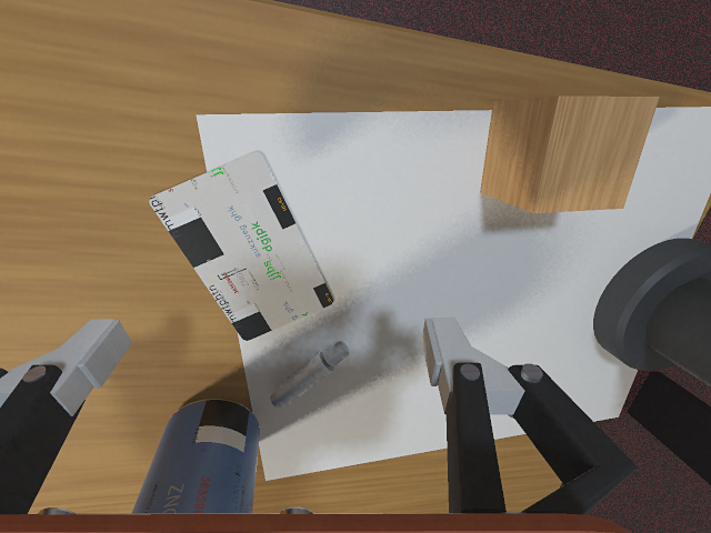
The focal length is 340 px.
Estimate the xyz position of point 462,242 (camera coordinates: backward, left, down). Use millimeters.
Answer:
(-185, -59, -13)

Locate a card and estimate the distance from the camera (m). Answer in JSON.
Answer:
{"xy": [244, 245], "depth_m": 0.163}

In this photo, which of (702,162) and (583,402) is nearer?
(702,162)

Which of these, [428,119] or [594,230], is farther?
[594,230]

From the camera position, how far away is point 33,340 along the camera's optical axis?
16.4 cm

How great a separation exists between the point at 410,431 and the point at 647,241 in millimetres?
195

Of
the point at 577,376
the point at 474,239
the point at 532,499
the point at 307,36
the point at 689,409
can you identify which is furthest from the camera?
the point at 689,409

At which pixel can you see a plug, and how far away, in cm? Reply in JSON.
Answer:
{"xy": [308, 375], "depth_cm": 18.8}

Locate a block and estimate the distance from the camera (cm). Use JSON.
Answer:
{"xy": [566, 151], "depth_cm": 12.8}

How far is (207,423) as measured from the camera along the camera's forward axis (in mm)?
176

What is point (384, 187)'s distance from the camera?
0.540ft

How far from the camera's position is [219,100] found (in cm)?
13.8

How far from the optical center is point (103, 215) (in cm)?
14.8

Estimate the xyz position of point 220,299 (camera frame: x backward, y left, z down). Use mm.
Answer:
(-172, 69, 17)

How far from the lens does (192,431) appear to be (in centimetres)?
17.1

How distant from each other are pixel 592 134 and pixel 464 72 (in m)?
0.060

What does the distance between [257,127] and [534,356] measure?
0.222 m

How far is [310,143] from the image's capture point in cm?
15.1

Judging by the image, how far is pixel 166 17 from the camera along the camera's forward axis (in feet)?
0.409

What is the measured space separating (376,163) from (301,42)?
0.057m
